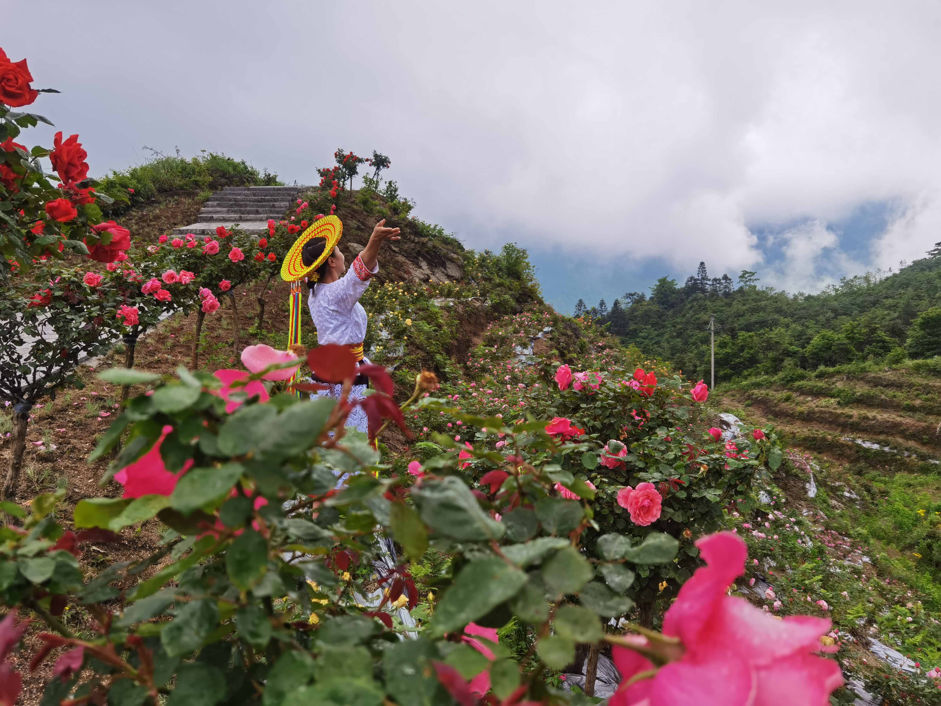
From where this photo was taken, how far away is the white lace blouse, in metres? Roughly is fine. Reply in plain English.
Answer:
That's 3.0 m.
In this picture, how far from the camera is the yellow straw hat, in metres? Roughly is fine. Reply in plain English.
Answer:
3.2 m, roughly.
Determine the distance from the yellow straw hat seen at 313,232 to the white lace blouse seen at 341,306. Report lengths in metres. Roughly is fine. Reply in plain English.
Answer:
They're about 0.5 m apart.
